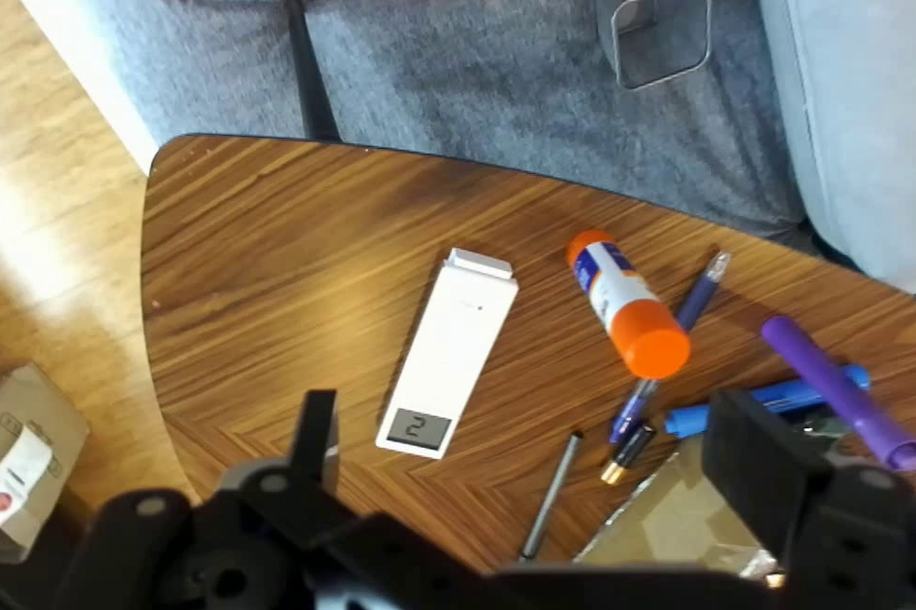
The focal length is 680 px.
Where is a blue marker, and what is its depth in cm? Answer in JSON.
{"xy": [786, 397], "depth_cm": 41.0}
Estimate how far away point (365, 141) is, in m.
0.818
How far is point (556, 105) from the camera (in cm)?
80.7
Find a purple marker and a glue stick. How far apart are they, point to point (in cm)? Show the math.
Purple marker: pixel (897, 448), depth ≈ 31.1 cm
Glue stick: pixel (649, 338), depth ≈ 28.2 cm
Difference in the image plane ≈ 13.3 cm
Depth difference = 31.1 − 28.2 = 2.9 cm
Straight-line distance = √(difference in the image plane² + depth difference²) = √(13.3² + 2.9²) = 13.6 cm
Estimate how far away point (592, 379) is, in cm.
42.0
